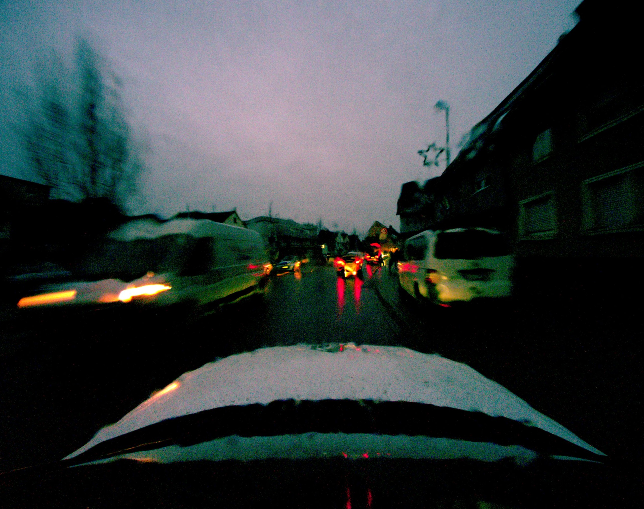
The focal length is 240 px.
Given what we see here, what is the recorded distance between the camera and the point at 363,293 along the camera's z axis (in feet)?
30.8

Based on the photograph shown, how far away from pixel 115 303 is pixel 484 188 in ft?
52.1

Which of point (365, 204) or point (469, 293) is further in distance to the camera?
point (365, 204)

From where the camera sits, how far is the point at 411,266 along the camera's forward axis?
647 cm

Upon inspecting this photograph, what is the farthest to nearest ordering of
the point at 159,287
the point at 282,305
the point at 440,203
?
the point at 440,203 → the point at 282,305 → the point at 159,287

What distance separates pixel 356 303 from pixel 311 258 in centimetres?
3234

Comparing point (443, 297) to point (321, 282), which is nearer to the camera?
point (443, 297)

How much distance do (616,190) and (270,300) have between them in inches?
428

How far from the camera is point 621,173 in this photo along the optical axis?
6726 mm

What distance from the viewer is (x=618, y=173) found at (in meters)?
6.77

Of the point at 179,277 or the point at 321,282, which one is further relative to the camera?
the point at 321,282

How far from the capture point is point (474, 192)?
14699 millimetres

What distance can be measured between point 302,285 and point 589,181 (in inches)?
440

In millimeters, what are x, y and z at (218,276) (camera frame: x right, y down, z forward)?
(-2458, 524, 5498)

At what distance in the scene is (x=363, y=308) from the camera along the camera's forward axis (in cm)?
679

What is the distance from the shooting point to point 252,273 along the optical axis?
7612 millimetres

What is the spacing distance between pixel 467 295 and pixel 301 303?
456 centimetres

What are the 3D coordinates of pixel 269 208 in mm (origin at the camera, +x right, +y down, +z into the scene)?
(-4989, -3836, 21170)

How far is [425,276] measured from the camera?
5132 mm

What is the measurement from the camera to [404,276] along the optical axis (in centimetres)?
749

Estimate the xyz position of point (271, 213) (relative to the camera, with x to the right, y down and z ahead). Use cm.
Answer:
(-484, -340, 2121)

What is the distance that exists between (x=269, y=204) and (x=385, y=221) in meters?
10.3

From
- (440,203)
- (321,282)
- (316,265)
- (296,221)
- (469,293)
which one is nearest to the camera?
(469,293)
